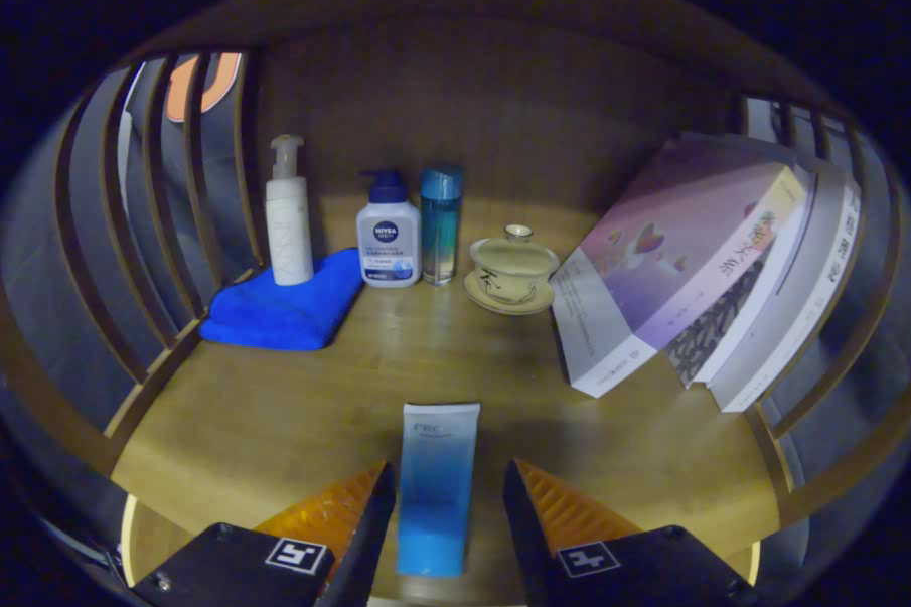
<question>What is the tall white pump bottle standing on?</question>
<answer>A folded blue cloth</answer>
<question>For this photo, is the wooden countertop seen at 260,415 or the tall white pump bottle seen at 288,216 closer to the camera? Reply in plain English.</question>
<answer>In the comparison between the wooden countertop seen at 260,415 and the tall white pump bottle seen at 288,216, the closer to the camera is the wooden countertop.</answer>
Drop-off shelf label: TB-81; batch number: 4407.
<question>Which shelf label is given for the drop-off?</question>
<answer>The drop-off shelf label is TB-81.</answer>
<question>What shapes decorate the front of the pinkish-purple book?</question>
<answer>Heart-like shapes</answer>
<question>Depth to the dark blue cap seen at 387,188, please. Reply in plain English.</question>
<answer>From the viewpoint of this photo, the dark blue cap seen at 387,188 is 25.3 cm away.</answer>
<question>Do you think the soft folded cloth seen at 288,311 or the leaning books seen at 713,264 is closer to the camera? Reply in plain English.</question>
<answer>Comparing the soft folded cloth seen at 288,311 and the leaning books seen at 713,264, the smaller distance from the camera belongs to the leaning books.</answer>
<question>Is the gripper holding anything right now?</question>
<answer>No, its jaws are open and it isn't holding anything.</answer>
